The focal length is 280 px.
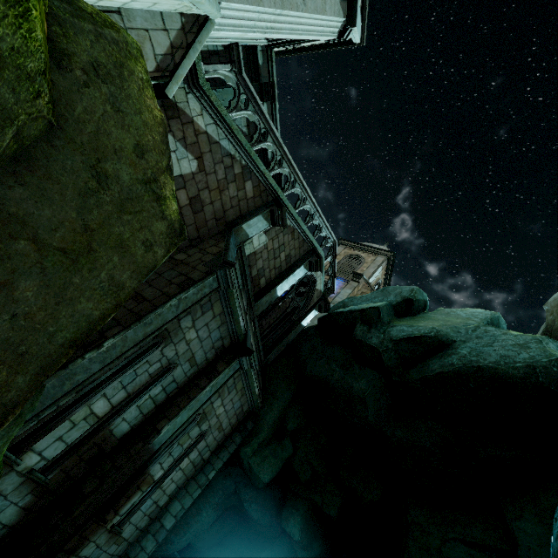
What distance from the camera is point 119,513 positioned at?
7.20m

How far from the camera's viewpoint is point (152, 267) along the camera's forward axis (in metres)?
2.28

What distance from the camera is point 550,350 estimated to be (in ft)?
21.9

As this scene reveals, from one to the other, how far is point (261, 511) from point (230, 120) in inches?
545

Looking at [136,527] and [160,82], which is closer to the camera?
[160,82]

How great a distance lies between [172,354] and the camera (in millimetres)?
6926

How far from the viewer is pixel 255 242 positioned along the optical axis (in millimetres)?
9664

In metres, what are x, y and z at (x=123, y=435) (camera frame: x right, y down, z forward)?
(-3.64, 3.66, 6.53)

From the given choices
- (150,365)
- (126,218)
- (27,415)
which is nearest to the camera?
(126,218)

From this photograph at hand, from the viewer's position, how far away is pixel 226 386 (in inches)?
363

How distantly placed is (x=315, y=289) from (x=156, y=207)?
12216 mm

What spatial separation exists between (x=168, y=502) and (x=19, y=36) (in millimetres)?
11270

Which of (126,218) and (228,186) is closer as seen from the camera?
(126,218)

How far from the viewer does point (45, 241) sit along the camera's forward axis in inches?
59.2

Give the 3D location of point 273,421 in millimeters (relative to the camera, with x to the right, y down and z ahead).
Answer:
(-222, 5584, 10930)

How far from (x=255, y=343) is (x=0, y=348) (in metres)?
9.92

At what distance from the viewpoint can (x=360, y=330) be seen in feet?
34.2

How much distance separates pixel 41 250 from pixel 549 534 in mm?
10013

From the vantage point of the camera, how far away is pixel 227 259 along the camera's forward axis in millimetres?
6730

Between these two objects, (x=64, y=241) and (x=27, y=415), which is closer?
(x=64, y=241)

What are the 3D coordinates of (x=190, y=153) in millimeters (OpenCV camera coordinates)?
(-2132, -3036, 6723)

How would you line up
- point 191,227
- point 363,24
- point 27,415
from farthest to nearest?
1. point 363,24
2. point 191,227
3. point 27,415

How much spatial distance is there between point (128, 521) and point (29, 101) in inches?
400
